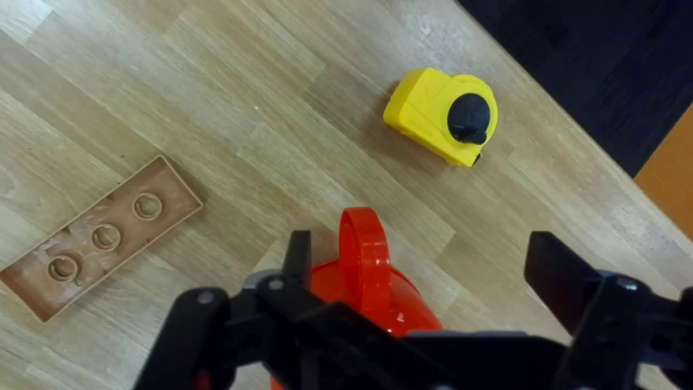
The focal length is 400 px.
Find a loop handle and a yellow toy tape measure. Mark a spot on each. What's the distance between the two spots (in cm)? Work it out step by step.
Loop handle: pixel (375, 265), depth ~ 18.9 cm
Yellow toy tape measure: pixel (427, 116), depth ~ 24.1 cm
Gap across the image ~ 8.9 cm
Depth gap = 24.1 - 18.9 = 5.2 cm
Straight-line distance = sqrt(gap across the image**2 + depth gap**2) = sqrt(8.9**2 + 5.2**2) = 10.3 cm
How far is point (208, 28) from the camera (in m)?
0.247
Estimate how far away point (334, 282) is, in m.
0.229
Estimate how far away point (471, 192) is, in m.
0.287
